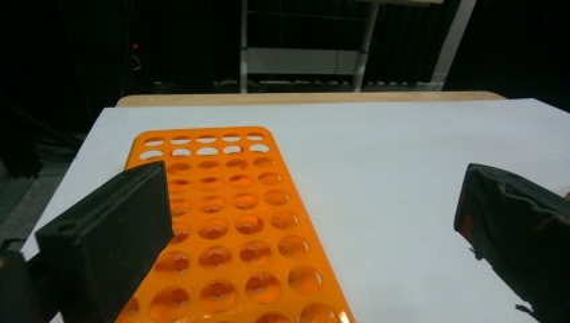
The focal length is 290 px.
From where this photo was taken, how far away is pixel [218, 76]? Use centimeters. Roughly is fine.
Close to 217 cm.
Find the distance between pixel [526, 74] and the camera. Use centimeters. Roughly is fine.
112 cm from the camera.
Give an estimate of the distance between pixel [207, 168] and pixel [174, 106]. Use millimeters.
They're about 236 mm apart.
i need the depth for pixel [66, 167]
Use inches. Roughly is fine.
Somewhere near 51 in.
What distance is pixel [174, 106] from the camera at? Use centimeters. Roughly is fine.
Estimated at 43 cm.
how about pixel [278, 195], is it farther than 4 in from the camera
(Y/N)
Y
